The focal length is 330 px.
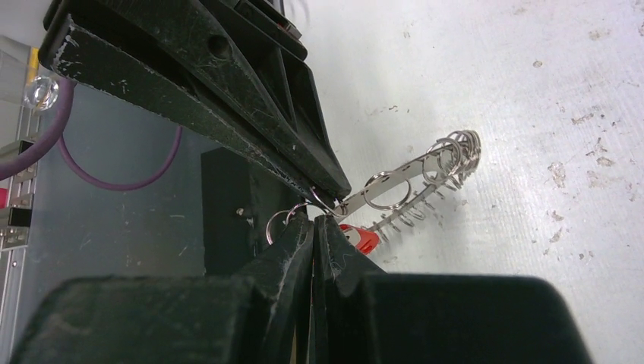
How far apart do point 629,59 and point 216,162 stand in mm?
411

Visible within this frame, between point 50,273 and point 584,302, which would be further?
point 50,273

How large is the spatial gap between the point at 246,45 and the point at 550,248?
0.266 metres

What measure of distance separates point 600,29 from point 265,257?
0.346 metres

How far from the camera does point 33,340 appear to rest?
1.18 inches

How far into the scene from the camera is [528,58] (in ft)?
0.963

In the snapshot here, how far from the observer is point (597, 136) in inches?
10.24

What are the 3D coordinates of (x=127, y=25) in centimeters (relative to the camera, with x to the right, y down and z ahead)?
(-7.2, -5.8, 12.2)

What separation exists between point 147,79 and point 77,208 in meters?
0.501

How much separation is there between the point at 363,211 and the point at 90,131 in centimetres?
48.8

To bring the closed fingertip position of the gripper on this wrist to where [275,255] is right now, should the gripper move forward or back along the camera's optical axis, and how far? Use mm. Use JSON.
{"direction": "back", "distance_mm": 55}

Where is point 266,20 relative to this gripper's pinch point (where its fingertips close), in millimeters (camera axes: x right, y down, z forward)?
(-22, -95, 7)

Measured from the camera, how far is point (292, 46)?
171mm

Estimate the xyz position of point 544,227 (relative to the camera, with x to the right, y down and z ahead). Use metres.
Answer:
(0.179, 0.037, 0.261)

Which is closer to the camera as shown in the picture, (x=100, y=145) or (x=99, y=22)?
(x=99, y=22)

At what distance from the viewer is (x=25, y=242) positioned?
54.9 cm

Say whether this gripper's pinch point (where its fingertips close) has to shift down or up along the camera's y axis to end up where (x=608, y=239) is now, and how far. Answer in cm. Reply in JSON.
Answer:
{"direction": "down", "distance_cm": 2.5}

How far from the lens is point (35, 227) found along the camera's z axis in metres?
0.545

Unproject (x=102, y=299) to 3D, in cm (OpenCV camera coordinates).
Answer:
(-2.2, 1.2, 3.2)

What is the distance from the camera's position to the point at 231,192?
390 mm

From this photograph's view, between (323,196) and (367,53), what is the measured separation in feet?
0.864

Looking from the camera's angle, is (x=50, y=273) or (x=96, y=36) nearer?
(x=96, y=36)

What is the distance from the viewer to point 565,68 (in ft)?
0.918

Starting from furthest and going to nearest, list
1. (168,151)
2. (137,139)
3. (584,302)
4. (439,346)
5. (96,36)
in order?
(137,139)
(168,151)
(584,302)
(96,36)
(439,346)

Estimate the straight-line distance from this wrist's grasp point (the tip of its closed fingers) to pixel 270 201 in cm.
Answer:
22.4

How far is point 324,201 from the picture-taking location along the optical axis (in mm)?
149

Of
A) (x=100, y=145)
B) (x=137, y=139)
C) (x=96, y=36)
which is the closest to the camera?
(x=96, y=36)
